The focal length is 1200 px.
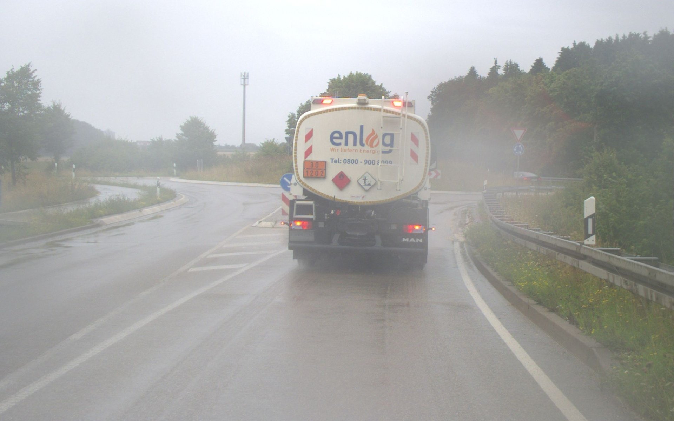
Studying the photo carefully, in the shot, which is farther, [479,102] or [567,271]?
[479,102]

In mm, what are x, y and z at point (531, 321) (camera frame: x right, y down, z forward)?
(2283, 1329, 13968)

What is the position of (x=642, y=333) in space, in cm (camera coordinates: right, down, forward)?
(275, 113, 1073)

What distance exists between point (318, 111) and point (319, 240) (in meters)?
2.21

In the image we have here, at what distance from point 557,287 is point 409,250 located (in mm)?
6413

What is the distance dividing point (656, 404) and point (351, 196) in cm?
1281

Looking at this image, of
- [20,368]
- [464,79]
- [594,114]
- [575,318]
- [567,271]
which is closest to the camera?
[20,368]

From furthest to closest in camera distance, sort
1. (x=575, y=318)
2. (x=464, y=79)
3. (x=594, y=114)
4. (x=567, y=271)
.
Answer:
(x=464, y=79), (x=567, y=271), (x=594, y=114), (x=575, y=318)

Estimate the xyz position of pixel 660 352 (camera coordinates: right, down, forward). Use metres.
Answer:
(2.64, 1.18, 9.78)

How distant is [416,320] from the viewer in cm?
2045

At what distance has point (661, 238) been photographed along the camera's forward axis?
2578 centimetres

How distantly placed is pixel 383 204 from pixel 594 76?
718 centimetres

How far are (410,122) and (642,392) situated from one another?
12.6 metres

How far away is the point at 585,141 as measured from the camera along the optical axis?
1388 centimetres

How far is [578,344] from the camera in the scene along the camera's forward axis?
1125cm

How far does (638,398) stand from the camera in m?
8.32

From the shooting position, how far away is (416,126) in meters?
20.5

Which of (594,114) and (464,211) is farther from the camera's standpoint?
(464,211)

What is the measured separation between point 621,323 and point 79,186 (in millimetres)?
44017

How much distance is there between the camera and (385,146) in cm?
2058

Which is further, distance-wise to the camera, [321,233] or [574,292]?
[321,233]

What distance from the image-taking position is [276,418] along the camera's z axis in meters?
7.89

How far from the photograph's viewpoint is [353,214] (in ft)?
67.5
